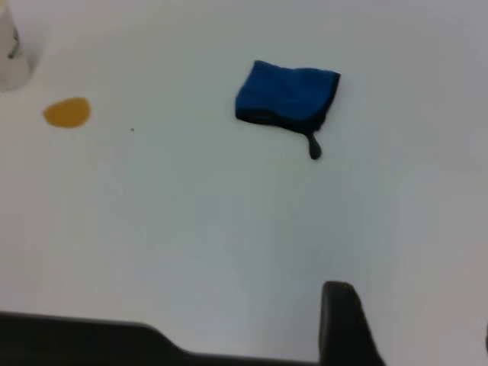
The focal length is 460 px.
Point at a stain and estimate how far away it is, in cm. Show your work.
Position in the image: (70, 113)
Edges: (47, 121), (90, 107)
Size in the image = sqrt((90 - 47)^2 + (121 - 107)^2) = 45 px
Real size ≈ 5.6 cm
Distance = focal length * real size / size in the image = 460 * 5.6 / 45 = 57.2 cm
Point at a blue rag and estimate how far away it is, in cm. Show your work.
Position in the image: (292, 99)
Edges: (238, 93), (324, 115)
Size in the image = sqrt((324 - 238)^2 + (115 - 93)^2) = 89 px
Real size ≈ 11.5 cm
Distance = focal length * real size / size in the image = 460 * 11.5 / 89 = 59.4 cm
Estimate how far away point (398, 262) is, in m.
0.50
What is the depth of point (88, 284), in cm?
49.2
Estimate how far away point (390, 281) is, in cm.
49.4
